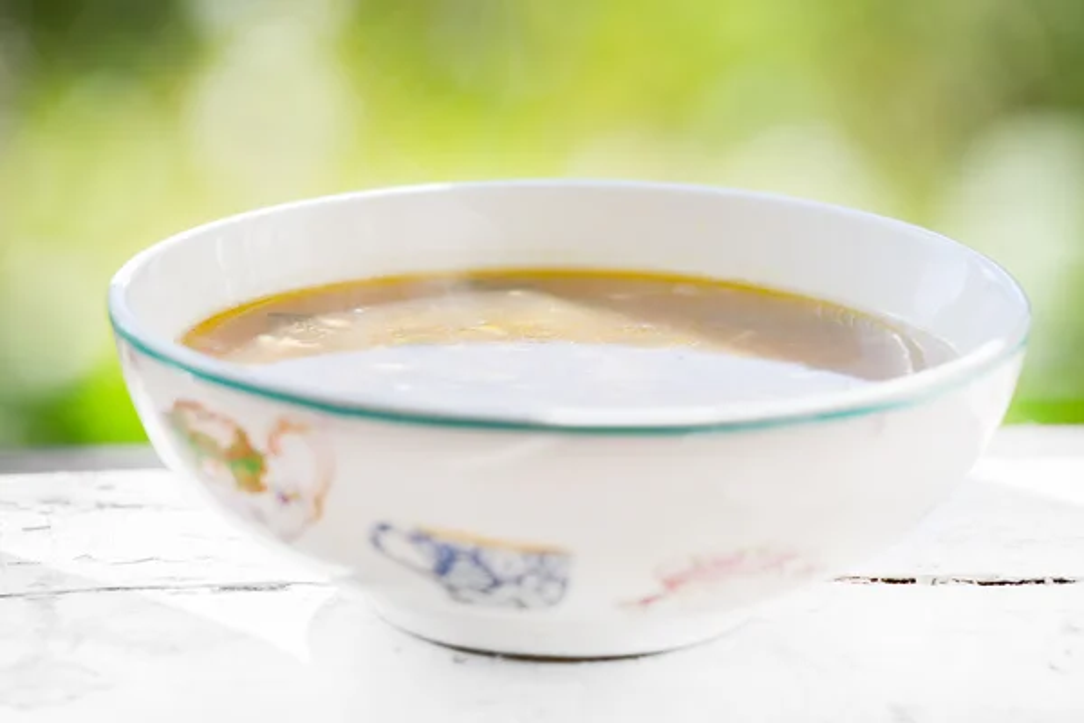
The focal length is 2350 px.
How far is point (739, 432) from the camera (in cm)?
36.1
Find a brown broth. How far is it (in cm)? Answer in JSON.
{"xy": [573, 329], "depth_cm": 48.3}
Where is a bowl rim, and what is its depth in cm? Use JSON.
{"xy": [579, 425], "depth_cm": 35.6}
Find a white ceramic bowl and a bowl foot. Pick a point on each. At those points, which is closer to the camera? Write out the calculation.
White ceramic bowl: at (573, 478), depth: about 36.1 cm
Bowl foot: at (557, 631), depth: about 40.8 cm
Depths: 36.1 < 40.8
Answer: white ceramic bowl
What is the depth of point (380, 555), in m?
0.381
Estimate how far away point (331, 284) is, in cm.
50.1
